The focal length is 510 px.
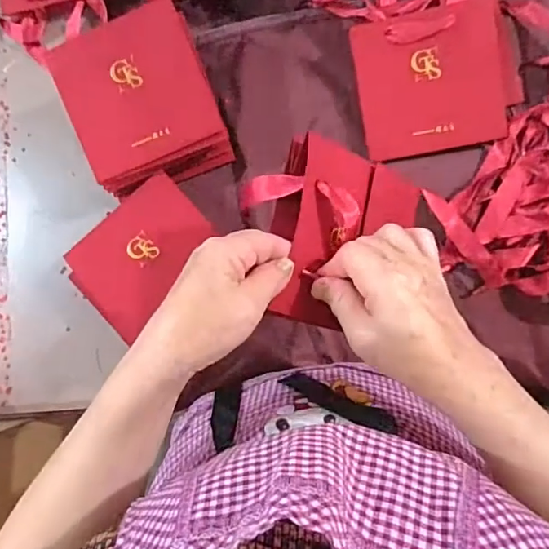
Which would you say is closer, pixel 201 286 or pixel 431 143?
pixel 201 286

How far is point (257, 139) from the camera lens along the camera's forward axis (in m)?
0.56

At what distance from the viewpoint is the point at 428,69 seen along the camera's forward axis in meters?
0.52

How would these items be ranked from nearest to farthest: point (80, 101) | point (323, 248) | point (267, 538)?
point (267, 538), point (323, 248), point (80, 101)

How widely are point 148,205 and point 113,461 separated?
11.01 inches

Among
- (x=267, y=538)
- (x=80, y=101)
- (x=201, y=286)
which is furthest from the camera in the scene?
(x=80, y=101)

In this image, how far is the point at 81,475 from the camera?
0.32 m

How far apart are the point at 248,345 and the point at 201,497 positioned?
0.964 feet

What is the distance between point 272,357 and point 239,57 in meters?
0.33

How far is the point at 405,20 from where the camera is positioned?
0.52m

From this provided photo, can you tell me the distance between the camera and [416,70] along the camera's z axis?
0.53 m

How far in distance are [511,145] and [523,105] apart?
4.9 centimetres

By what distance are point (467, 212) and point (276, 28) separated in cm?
29.0

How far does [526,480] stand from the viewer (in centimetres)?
31.8

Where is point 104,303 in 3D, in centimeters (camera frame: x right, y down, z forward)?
(-17.8, 3.0, 52.5)

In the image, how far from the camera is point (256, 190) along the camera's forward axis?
40.0 centimetres

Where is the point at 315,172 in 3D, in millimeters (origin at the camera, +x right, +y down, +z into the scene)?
(29, -75, 371)

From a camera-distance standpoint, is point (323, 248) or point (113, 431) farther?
point (323, 248)

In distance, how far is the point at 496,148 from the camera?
535 millimetres

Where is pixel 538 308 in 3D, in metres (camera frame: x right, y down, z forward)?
(0.272, 0.035, 0.538)

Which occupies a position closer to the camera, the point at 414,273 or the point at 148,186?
the point at 414,273

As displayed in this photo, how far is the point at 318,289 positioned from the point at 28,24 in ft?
1.64

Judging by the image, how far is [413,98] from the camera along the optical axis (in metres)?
0.53
